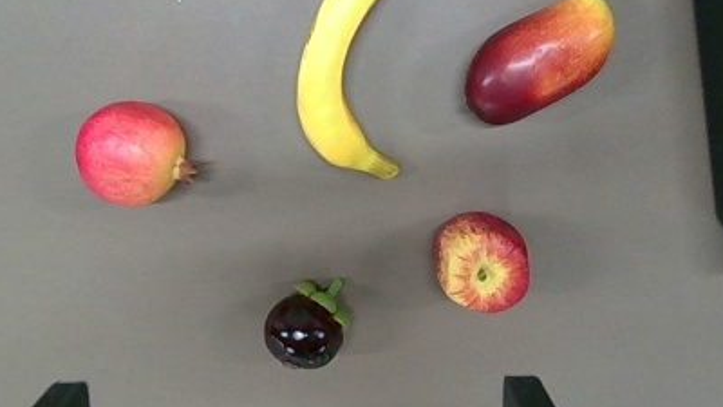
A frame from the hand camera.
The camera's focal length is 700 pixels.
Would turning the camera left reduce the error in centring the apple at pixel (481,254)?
no
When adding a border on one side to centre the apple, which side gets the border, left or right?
right
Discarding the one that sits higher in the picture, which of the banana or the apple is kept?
the apple
